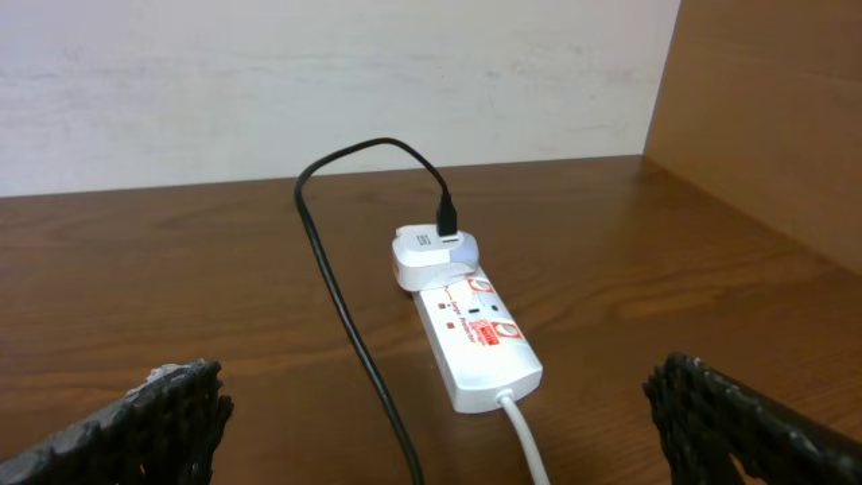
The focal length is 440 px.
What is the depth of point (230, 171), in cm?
57.8
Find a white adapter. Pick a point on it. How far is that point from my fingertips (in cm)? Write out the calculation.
Where the fingertips would meet: pixel (426, 401), depth: about 9.5 cm
White adapter: pixel (433, 257), depth: about 34.9 cm
Ahead = object depth - fingertip depth = 34.9 - 9.5 = 25.4 cm
Right of the fingertips: about 0.5 cm
Down from the fingertips: about -2.1 cm
Distance = sqrt(ahead^2 + right^2 + down^2) = sqrt(25.4^2 + 0.5^2 + (-2.1)^2) = 25.5 cm
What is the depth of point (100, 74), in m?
0.487
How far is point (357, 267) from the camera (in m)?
0.420
